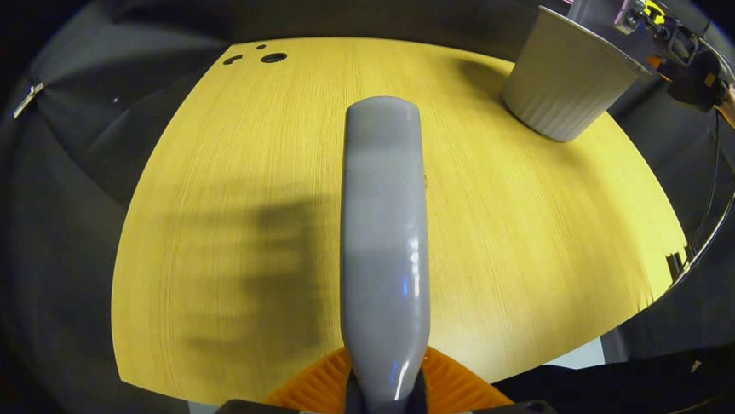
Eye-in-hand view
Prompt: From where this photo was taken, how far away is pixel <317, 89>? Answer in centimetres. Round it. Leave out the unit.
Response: 39

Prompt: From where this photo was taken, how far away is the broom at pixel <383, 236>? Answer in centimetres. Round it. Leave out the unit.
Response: 10

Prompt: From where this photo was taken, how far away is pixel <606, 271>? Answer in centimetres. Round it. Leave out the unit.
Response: 27

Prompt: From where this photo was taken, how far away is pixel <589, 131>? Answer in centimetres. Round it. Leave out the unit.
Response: 46

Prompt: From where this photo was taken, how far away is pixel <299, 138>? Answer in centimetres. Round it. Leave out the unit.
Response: 33

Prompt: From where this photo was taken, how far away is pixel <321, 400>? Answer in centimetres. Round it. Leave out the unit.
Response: 7

